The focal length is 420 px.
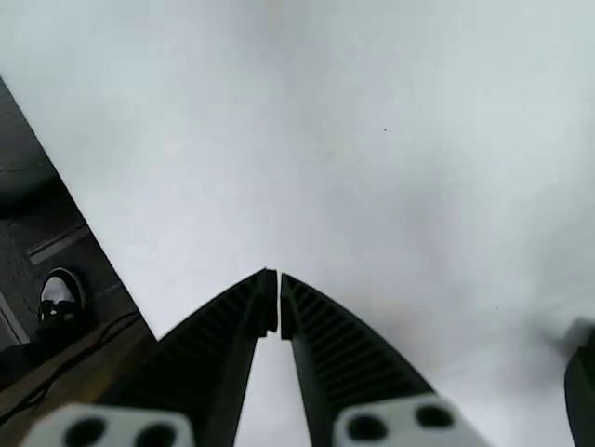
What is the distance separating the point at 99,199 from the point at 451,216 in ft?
0.62

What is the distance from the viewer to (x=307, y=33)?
0.21 meters

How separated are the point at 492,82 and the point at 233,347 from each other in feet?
0.62

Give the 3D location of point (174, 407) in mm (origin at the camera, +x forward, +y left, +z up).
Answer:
(81, 24, -35)

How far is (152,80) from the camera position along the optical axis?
21.9 cm

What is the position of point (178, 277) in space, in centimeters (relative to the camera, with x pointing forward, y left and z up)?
(23.1, 6.6, -3.0)

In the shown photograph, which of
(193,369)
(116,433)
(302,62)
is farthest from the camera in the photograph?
(302,62)

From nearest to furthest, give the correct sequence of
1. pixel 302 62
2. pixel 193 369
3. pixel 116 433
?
pixel 116 433
pixel 193 369
pixel 302 62

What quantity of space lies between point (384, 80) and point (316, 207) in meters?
0.07

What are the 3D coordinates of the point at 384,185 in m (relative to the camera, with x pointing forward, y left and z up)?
(0.220, -0.045, 0.020)

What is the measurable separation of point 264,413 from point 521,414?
0.14 m

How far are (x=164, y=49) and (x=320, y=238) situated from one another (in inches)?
5.01

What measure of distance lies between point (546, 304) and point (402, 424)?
187 millimetres

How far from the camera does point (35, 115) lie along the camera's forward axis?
0.736 ft

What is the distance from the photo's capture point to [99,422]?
7.4cm

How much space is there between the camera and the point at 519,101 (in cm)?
21.3

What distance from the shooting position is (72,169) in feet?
0.74

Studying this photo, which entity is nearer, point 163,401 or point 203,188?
point 163,401

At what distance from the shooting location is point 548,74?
0.690 feet

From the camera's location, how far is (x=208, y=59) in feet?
0.71

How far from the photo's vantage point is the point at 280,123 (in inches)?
8.62

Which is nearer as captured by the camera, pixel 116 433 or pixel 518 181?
pixel 116 433

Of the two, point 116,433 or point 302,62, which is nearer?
point 116,433
